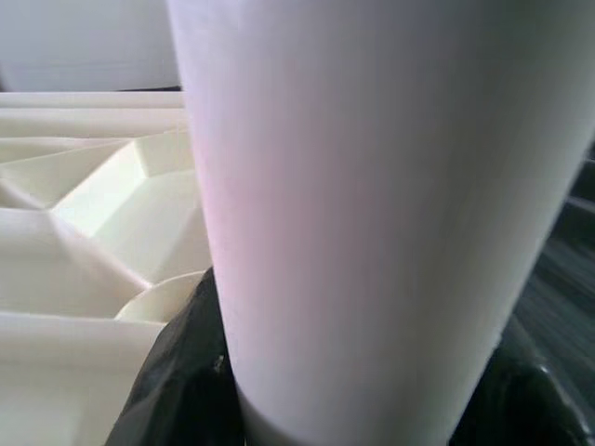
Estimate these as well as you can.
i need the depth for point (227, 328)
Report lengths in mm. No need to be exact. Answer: It's roughly 57 millimeters from the lens.
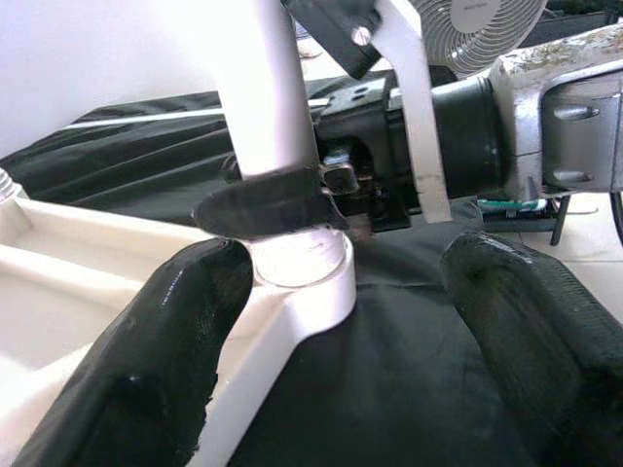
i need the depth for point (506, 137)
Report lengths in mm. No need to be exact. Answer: It's roughly 133 millimeters from the lens.
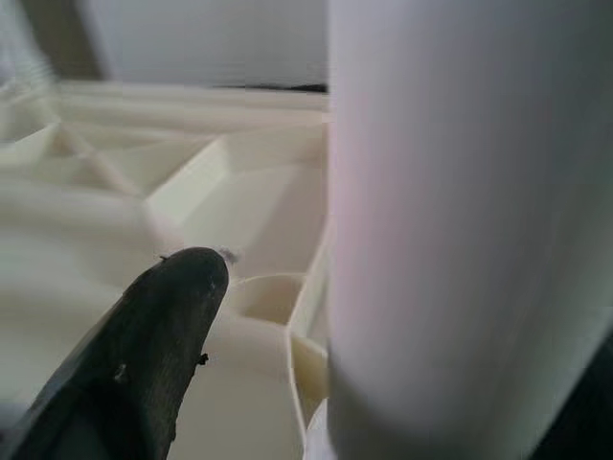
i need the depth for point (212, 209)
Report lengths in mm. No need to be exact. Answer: It's roughly 214 millimeters from the lens.
